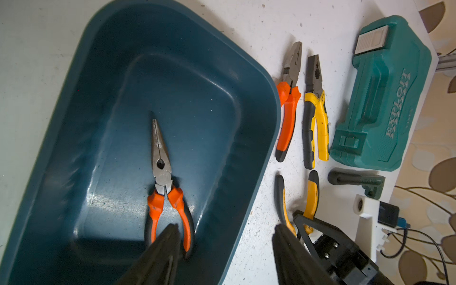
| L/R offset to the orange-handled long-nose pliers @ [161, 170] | left by 2.8 in |
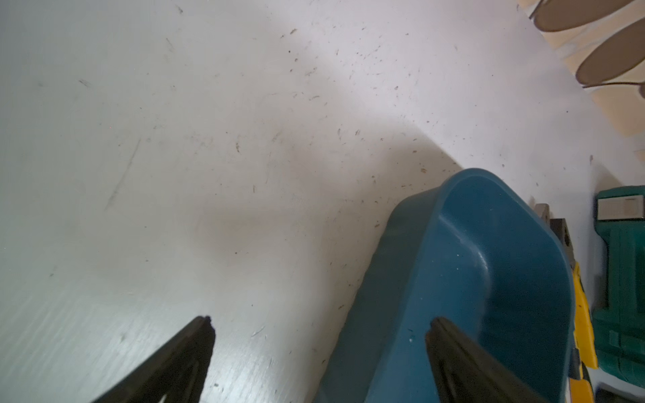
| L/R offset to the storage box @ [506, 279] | right by 7.3 in |
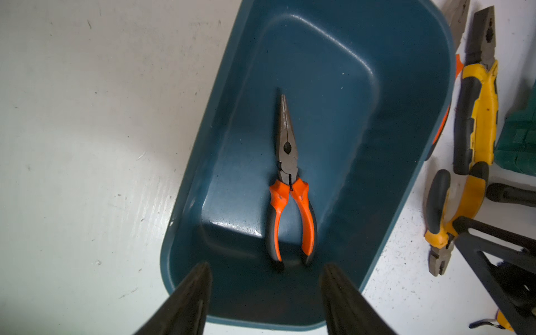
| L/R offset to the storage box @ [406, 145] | right by 4.8 in |
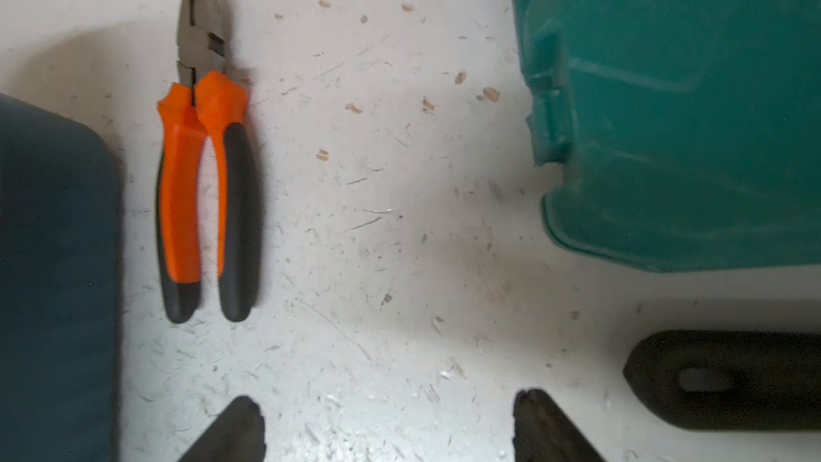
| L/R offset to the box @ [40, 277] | left by 6.2 in |
